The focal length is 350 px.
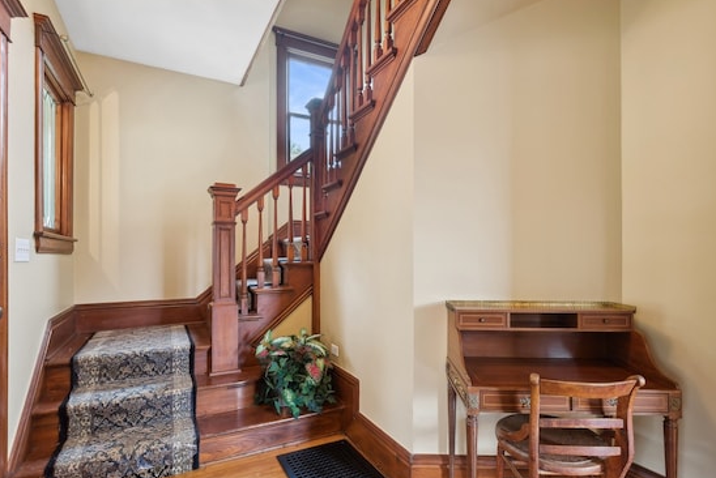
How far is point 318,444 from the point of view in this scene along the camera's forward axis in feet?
7.56

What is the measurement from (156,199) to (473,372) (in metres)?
3.15

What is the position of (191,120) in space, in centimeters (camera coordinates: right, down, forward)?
(-162, -115, 353)

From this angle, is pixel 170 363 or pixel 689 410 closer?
pixel 689 410

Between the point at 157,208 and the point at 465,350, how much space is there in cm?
302

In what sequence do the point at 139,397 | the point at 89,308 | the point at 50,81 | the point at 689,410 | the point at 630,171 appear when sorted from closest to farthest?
the point at 689,410
the point at 630,171
the point at 139,397
the point at 50,81
the point at 89,308

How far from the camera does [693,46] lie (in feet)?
5.07

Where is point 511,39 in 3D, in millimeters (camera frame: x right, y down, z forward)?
(835, -1074, 1871)

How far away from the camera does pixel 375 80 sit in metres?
2.27

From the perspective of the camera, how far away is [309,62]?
4378 mm

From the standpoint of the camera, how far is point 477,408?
1.40 meters

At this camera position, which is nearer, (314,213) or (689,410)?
(689,410)

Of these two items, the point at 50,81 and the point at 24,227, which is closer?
the point at 24,227

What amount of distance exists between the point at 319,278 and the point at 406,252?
1223 mm

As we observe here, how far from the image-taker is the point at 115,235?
3.18m

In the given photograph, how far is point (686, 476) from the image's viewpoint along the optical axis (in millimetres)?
1472

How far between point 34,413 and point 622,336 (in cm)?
318

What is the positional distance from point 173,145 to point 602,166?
11.5 feet

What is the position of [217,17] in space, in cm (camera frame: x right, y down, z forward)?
(-105, -167, 274)

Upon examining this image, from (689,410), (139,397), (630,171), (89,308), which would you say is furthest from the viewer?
(89,308)

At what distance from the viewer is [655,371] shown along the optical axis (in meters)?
1.47

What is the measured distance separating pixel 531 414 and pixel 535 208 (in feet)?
3.43

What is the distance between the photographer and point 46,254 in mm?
2327
